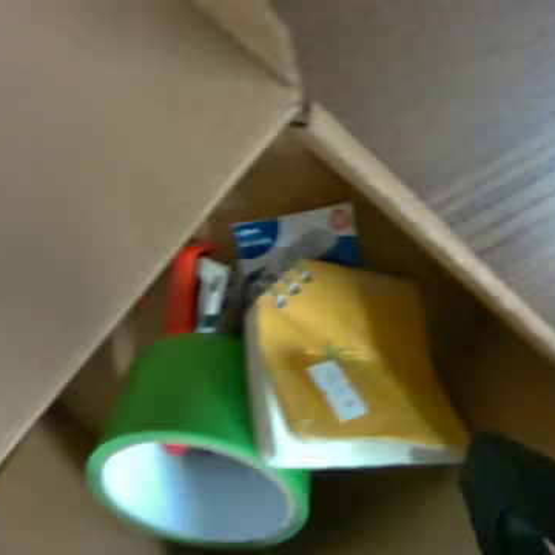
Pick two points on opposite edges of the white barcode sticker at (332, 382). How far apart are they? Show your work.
True span ≈ 2.1 cm
Endpoints: (320, 364), (355, 416)
Span in pixels = √((355 − 320)² + (416 − 364)²) = 63 px
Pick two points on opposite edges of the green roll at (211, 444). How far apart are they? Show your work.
True span ≈ 7.8 cm
Endpoints: (120, 402), (308, 489)
Span in pixels = √((308 − 120)² + (489 − 402)²) = 207 px
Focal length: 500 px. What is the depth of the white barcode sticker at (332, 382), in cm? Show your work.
Depth = focal length × true span ÷ span in pixels = 500 × 2.1 ÷ 63 = 16.7 cm
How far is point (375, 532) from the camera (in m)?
0.201
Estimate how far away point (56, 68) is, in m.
0.137
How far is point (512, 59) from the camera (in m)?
0.202
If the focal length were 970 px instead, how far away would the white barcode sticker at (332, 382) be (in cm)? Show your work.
Depth = focal length × true span ÷ span in pixels = 970 × 2.1 ÷ 63 = 32.3 cm
